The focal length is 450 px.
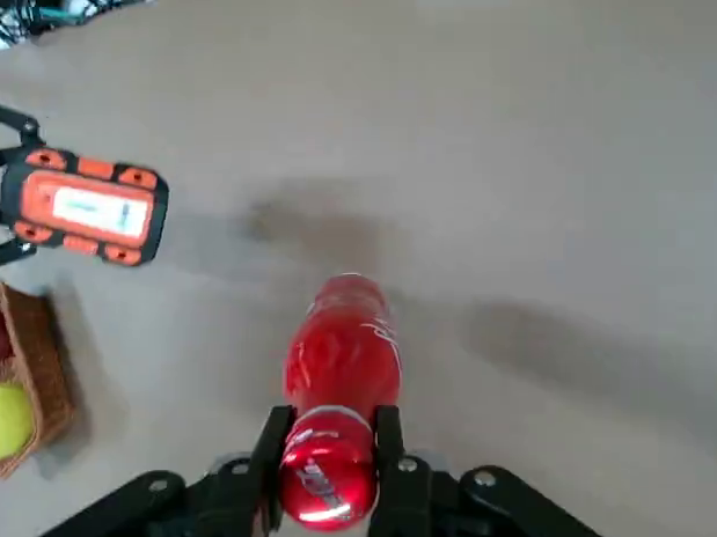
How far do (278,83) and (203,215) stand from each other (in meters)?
0.185

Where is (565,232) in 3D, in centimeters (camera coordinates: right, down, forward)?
(16.1, -2.8, 34.5)

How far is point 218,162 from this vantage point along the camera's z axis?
55.1cm

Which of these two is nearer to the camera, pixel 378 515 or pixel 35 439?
pixel 378 515

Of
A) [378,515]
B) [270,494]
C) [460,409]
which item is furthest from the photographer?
[460,409]

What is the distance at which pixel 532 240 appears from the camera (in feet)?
1.173

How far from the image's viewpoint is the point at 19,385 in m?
0.688

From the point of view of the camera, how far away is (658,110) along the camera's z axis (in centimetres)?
31.7

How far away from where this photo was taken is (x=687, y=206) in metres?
0.305

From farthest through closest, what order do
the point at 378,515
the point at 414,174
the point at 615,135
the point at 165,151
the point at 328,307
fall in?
the point at 165,151
the point at 414,174
the point at 615,135
the point at 328,307
the point at 378,515

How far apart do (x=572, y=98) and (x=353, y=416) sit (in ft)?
1.060

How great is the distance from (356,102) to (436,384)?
0.284m

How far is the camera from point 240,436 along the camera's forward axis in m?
0.515

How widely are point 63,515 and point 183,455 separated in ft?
1.068

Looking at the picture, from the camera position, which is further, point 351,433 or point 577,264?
point 577,264

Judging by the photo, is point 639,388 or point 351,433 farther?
point 639,388

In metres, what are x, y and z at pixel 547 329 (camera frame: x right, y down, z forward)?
(0.148, 0.048, 0.349)

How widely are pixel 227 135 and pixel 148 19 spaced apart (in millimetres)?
260

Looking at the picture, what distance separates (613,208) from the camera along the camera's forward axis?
32.9 centimetres

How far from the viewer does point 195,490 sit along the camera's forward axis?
0.357 feet

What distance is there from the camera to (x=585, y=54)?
1.124 feet

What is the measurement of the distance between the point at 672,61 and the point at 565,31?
80 millimetres

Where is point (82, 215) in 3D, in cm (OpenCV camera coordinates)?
(-16.8, -3.2, 27.2)
